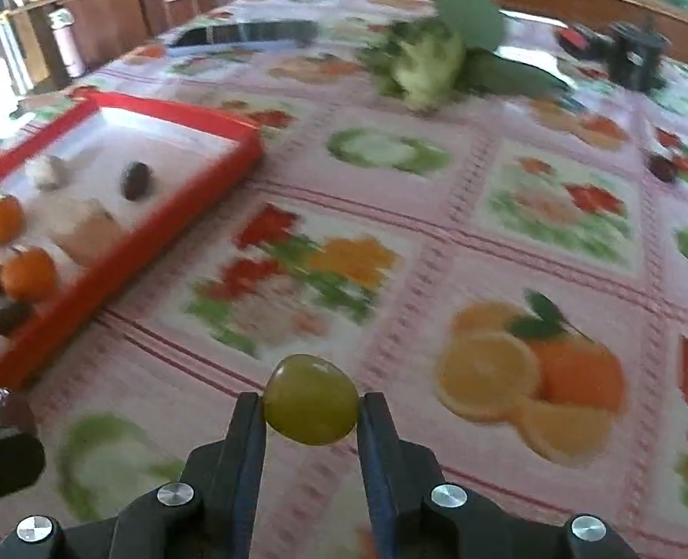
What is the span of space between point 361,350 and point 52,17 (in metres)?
1.557

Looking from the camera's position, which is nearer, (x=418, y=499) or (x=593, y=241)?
(x=418, y=499)

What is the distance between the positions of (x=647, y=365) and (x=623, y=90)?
1.100 ft

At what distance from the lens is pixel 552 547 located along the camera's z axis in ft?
0.220

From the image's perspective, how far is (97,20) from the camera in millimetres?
1280

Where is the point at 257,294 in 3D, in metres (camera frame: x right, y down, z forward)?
(-0.041, 0.007, 0.221)

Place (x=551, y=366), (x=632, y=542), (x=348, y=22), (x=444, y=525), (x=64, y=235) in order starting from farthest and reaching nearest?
(x=348, y=22) → (x=64, y=235) → (x=551, y=366) → (x=632, y=542) → (x=444, y=525)

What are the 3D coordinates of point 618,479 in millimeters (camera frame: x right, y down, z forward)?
(110, 78, 149)

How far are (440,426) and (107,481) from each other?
5.26 inches

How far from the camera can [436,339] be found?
200 mm

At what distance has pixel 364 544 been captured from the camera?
5.61 inches

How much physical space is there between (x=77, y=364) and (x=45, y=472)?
0.057 metres

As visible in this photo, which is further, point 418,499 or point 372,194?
point 372,194

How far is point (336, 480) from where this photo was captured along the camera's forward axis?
0.159 meters

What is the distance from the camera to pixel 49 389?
0.185 metres

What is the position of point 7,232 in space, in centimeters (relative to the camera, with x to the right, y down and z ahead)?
(-22.1, -3.2, 25.0)

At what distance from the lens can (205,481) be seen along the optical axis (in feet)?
0.264

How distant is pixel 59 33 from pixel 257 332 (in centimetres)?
151.6

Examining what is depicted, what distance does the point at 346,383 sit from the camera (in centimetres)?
11.7

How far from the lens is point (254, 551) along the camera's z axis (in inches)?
5.51

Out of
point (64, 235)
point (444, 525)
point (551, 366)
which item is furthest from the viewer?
point (64, 235)

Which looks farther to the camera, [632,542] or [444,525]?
[632,542]

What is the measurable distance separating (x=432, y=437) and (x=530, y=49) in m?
0.447
